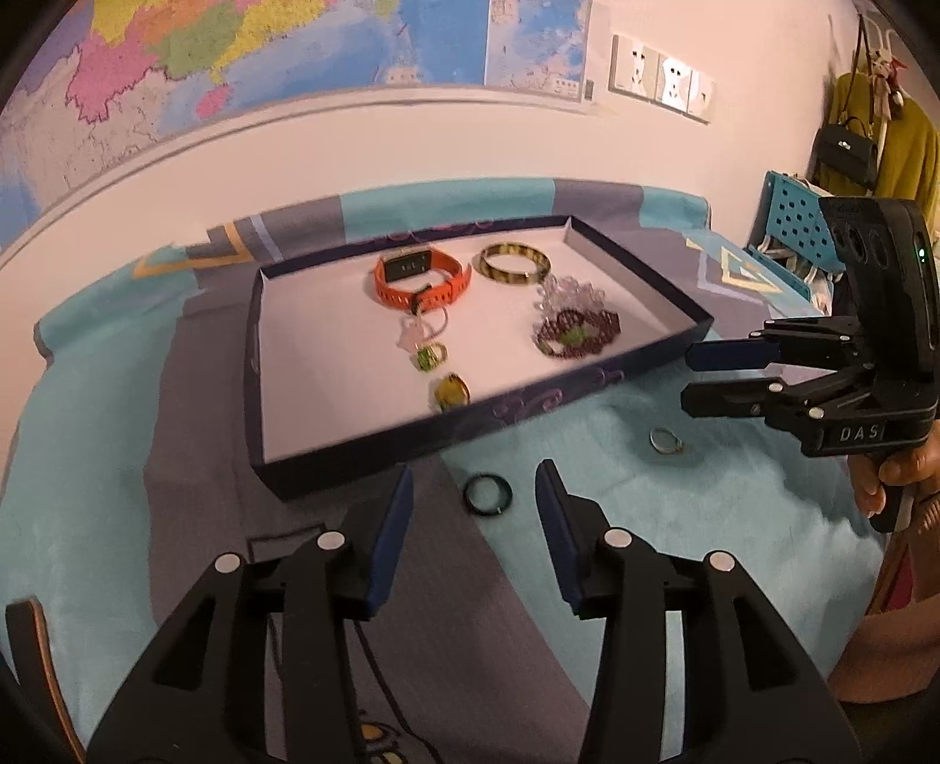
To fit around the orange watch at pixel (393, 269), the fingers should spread 0.070 meters.
